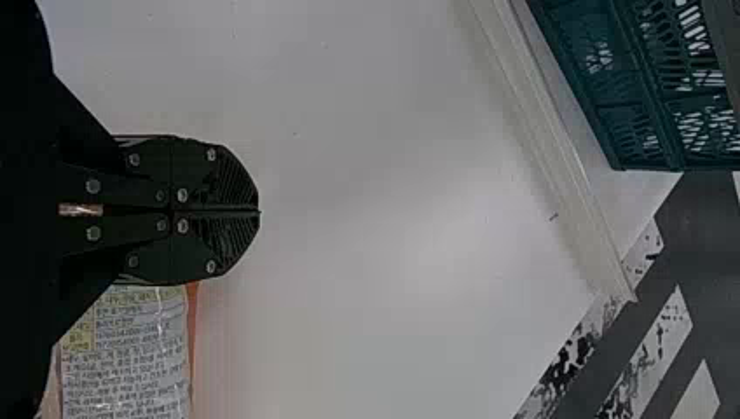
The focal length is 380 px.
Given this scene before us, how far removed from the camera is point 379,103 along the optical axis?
0.294 m

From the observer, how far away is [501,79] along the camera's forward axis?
13.59 inches

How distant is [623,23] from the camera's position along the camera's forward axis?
0.317 metres

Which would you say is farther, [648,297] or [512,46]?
[648,297]

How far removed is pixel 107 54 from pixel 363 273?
0.217m

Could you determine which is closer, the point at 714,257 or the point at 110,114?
the point at 110,114

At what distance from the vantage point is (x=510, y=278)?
382 mm

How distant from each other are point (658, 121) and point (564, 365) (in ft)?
5.536

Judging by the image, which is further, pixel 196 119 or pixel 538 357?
pixel 538 357

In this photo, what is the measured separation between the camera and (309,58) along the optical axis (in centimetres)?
26.5

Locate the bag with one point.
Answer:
(126, 358)

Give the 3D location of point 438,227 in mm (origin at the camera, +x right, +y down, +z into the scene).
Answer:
(55, 18, 333)

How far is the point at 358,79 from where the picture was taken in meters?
0.284

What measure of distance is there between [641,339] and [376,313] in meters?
2.329

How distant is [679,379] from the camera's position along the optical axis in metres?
2.314

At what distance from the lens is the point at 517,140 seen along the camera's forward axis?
368 mm

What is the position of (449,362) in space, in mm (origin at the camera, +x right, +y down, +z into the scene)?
(69, 145, 354)

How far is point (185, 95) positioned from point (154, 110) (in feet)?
0.066
